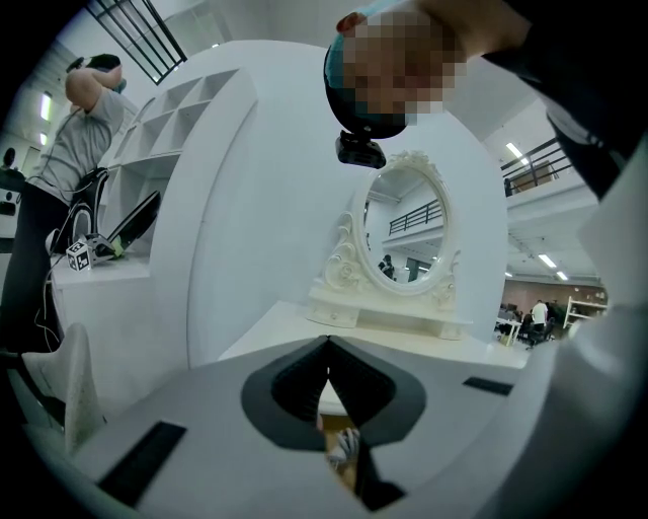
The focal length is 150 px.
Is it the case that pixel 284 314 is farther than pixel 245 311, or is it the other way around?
pixel 245 311

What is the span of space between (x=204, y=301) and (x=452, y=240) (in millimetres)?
1282

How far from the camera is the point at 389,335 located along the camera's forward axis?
48.8 centimetres

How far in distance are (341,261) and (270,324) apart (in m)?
0.34

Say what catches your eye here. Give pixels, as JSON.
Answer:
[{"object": "oval mirror", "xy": [405, 228]}]

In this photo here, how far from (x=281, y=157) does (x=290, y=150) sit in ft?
0.18

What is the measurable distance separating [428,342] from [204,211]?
116.7cm

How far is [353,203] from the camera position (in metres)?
0.60

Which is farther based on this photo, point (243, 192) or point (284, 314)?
point (243, 192)

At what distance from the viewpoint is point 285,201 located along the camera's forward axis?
65.2cm

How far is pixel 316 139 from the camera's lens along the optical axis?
657mm

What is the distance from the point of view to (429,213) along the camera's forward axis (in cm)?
66.8

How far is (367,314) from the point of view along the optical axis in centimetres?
52.5

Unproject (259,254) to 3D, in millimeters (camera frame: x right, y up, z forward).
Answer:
(-289, 22, 649)

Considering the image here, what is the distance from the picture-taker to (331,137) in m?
0.66

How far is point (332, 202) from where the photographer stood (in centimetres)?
65.0

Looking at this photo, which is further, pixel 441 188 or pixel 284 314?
pixel 441 188

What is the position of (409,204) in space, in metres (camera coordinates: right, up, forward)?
(0.417, 0.274, 0.668)
